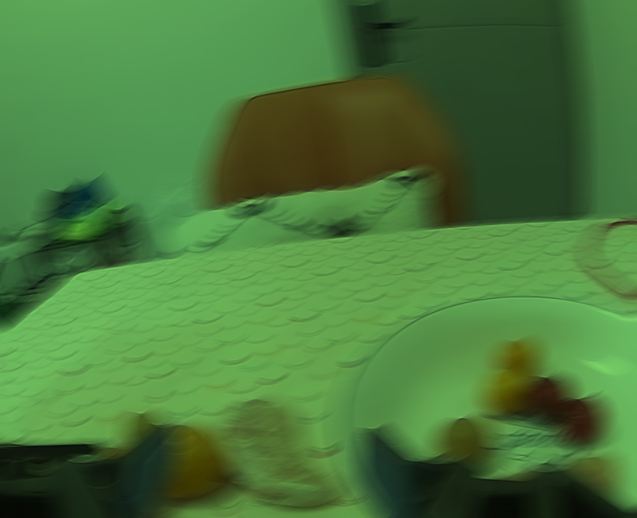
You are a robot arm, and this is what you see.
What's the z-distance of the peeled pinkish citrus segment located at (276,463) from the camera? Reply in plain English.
In this image, the depth of the peeled pinkish citrus segment located at (276,463) is roughly 23.4 centimeters.
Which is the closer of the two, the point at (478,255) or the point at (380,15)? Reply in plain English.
Between the point at (478,255) and the point at (380,15), the one that comes first in depth is the point at (478,255).
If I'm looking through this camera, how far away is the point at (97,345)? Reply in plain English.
From the viewpoint of this photo, the point at (97,345) is 41.2 centimeters away.
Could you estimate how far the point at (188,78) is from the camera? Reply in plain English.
Relative to the camera, the point at (188,78) sits at a depth of 182.2 centimeters.
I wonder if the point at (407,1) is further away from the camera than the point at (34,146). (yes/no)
No
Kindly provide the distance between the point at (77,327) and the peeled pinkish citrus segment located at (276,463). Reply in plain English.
The point at (77,327) and the peeled pinkish citrus segment located at (276,463) sit about 31.2 centimeters from each other.
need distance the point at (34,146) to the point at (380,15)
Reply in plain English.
Straight-line distance, the point at (34,146) to the point at (380,15): 158.3 centimeters.
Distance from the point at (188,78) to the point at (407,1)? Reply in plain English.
The distance of the point at (407,1) from the point at (188,78) is about 88.1 centimeters.
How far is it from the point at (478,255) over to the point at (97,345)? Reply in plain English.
The distance separating the point at (478,255) and the point at (97,345) is roughly 36.9 centimeters.
